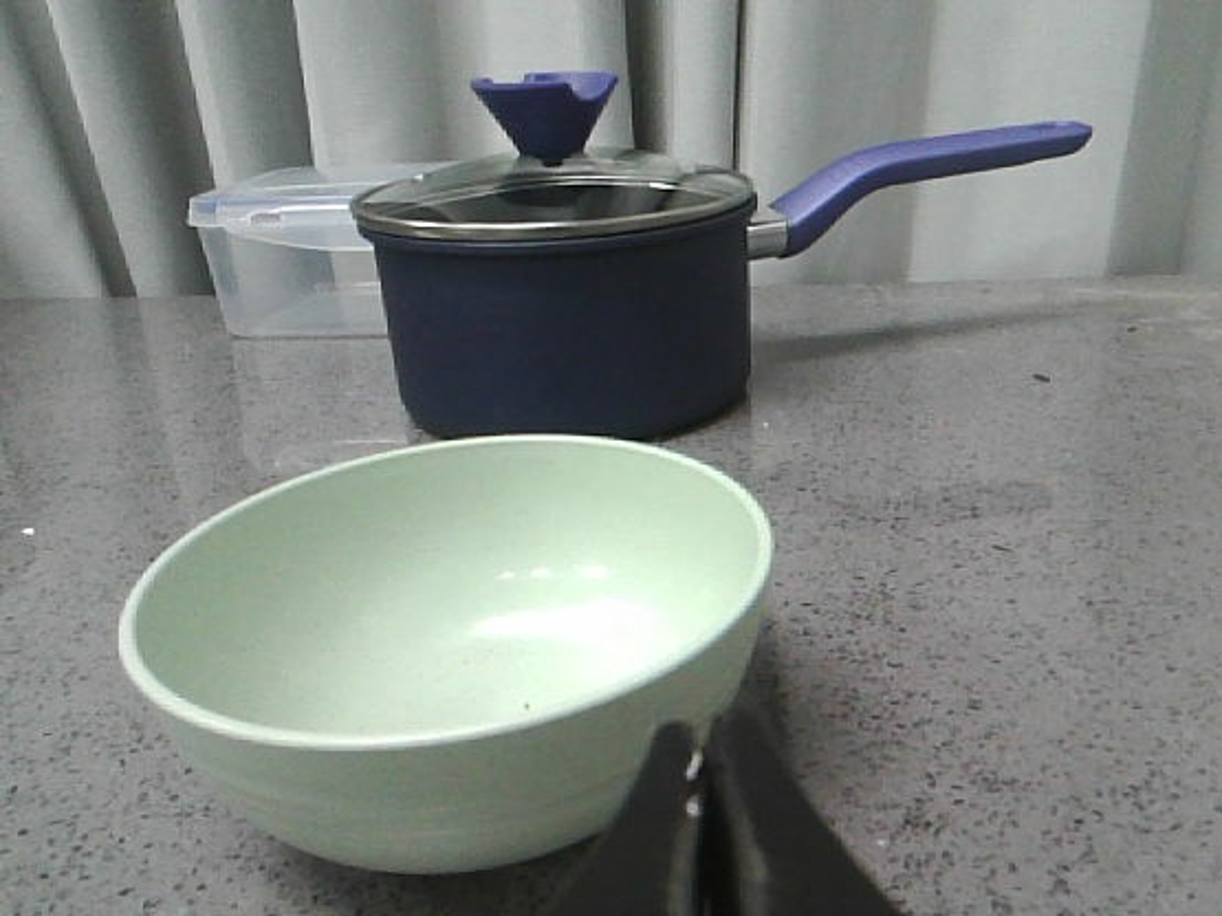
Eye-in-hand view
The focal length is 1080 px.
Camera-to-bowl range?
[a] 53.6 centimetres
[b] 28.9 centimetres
b
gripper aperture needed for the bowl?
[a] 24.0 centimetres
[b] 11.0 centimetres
b
